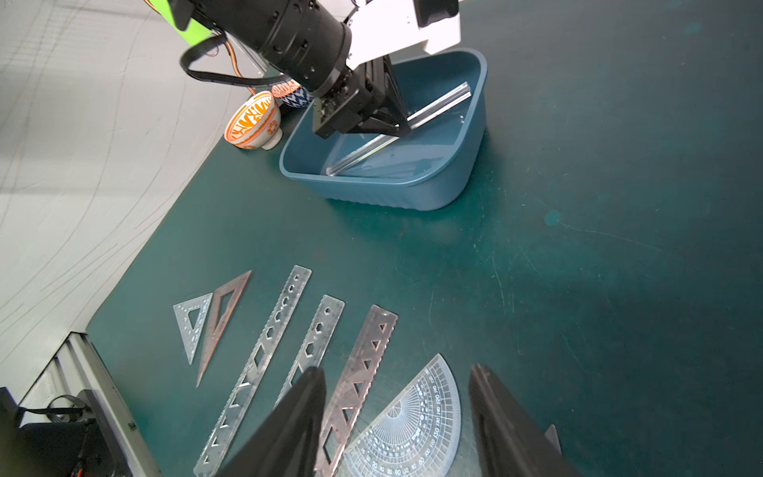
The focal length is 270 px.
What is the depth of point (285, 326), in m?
0.301
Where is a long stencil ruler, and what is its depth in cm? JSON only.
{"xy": [340, 416], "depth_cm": 23.0}
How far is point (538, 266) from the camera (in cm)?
21.8
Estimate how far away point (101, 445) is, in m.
0.322
